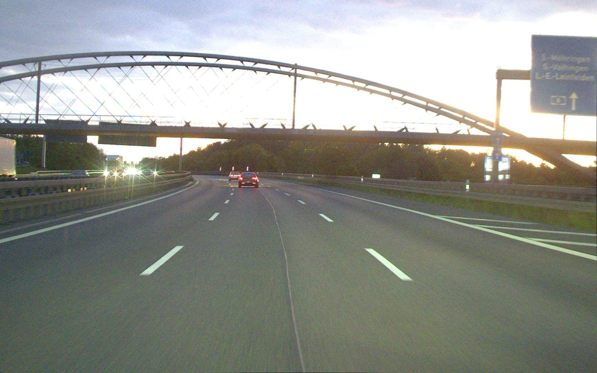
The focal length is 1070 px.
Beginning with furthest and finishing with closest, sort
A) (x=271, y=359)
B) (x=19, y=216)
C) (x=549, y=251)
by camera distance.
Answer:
(x=19, y=216)
(x=549, y=251)
(x=271, y=359)

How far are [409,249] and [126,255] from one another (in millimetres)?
5492

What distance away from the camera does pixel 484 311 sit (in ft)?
38.4

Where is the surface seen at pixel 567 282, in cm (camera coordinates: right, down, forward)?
(375, 137, 1473)

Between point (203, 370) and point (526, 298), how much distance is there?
19.5ft

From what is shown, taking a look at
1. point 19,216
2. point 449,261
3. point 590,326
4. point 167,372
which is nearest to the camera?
point 167,372

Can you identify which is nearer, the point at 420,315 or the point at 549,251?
the point at 420,315

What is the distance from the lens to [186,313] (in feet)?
37.7

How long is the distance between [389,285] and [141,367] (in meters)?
6.57

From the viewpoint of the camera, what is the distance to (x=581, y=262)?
18.0 m

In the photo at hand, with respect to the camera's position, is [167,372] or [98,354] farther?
[98,354]

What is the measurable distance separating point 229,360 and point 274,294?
4.59 m

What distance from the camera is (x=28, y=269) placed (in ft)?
52.8

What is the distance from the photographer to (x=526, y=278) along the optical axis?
1527 cm

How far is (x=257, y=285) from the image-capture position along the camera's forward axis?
1418 cm

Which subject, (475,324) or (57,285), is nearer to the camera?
(475,324)

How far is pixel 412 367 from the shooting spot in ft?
27.8

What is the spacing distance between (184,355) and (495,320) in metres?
3.65

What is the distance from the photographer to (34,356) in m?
8.75

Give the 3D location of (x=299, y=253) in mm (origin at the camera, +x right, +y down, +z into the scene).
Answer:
(55, 1287, 19568)

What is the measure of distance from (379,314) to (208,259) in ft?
24.1

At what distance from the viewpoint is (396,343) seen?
31.1 ft

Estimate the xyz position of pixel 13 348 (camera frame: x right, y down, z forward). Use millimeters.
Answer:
(-2434, 1415, 9166)
